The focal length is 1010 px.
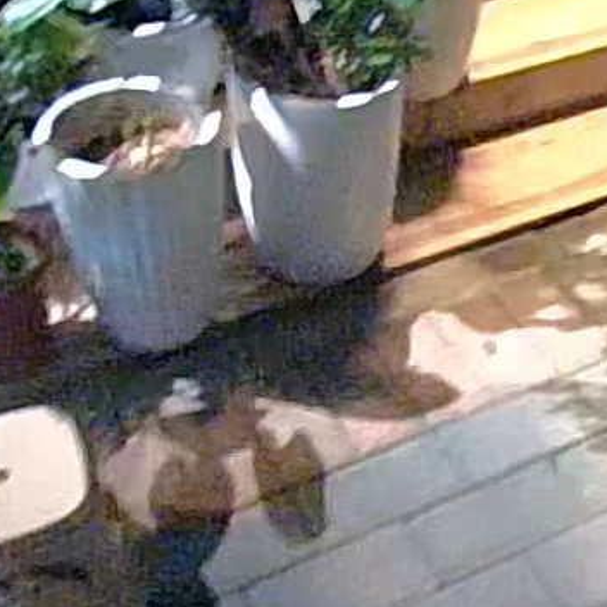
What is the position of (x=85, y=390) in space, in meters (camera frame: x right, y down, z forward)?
(-0.432, 0.174, 2.014)

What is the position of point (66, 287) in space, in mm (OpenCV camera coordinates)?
(-456, -30, 1966)

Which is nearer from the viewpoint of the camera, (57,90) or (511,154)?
(57,90)

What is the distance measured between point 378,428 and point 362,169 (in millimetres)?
564

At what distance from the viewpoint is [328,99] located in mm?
1934

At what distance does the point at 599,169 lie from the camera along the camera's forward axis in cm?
256.4

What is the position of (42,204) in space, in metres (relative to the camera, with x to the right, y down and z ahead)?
(-0.478, -0.181, 1.878)

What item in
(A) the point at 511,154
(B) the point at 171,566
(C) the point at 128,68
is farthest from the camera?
(A) the point at 511,154

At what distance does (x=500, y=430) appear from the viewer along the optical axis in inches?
73.32

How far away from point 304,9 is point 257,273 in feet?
1.873

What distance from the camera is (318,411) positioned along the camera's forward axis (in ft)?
6.156

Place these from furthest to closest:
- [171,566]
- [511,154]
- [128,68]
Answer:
[511,154], [128,68], [171,566]

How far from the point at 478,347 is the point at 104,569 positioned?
0.866 m

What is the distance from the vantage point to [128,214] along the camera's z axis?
5.867 feet

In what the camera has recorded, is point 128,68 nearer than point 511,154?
Yes

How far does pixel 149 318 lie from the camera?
187.8 centimetres

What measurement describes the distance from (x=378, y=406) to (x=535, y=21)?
120.0 cm

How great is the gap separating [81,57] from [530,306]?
1040mm

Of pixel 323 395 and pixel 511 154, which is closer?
pixel 323 395

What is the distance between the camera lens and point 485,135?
238.0cm

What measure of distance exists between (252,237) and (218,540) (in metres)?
0.669

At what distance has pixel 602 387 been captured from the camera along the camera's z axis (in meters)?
1.940

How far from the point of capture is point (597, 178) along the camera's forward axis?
2573 millimetres
